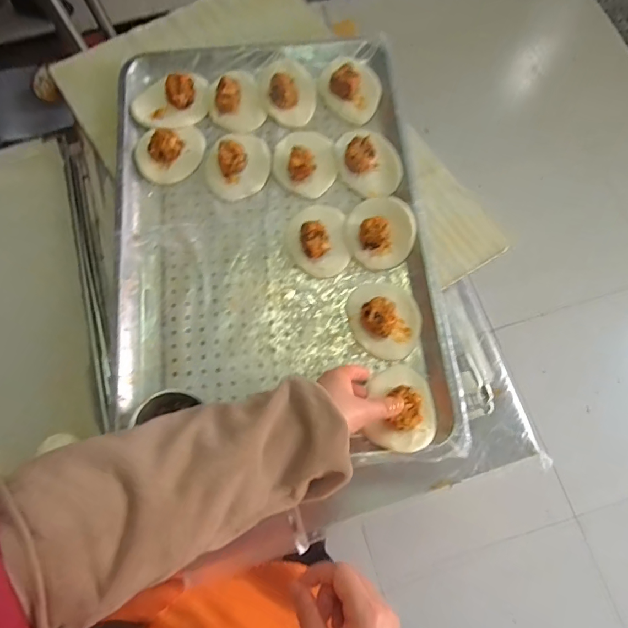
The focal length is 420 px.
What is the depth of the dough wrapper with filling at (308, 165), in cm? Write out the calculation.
Endpoints: (308, 130), (308, 199)
True size: about 9.1 cm
Size in pixels = 199 - 130 = 69 px
Depth = focal length * true size / size in pixels = 420 * 9.1 / 69 = 55.4 cm
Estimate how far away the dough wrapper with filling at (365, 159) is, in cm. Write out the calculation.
Endpoints: (337, 164), (402, 165)
True size: about 8.8 cm
Size in pixels = sqrt((402 - 337)^2 + (165 - 164)^2) = 65 px
Depth = focal length * true size / size in pixels = 420 * 8.8 / 65 = 56.9 cm
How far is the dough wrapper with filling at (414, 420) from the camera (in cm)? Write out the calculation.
Endpoints: (400, 364), (401, 453)
True size: about 10.0 cm
Size in pixels = sqrt((401 - 400)^2 + (453 - 364)^2) = 89 px
Depth = focal length * true size / size in pixels = 420 * 10.0 / 89 = 47.2 cm
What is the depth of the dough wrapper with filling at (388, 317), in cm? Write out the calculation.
Endpoints: (386, 283), (386, 361)
True size: about 9.3 cm
Size in pixels = 361 - 283 = 78 px
Depth = focal length * true size / size in pixels = 420 * 9.3 / 78 = 50.1 cm
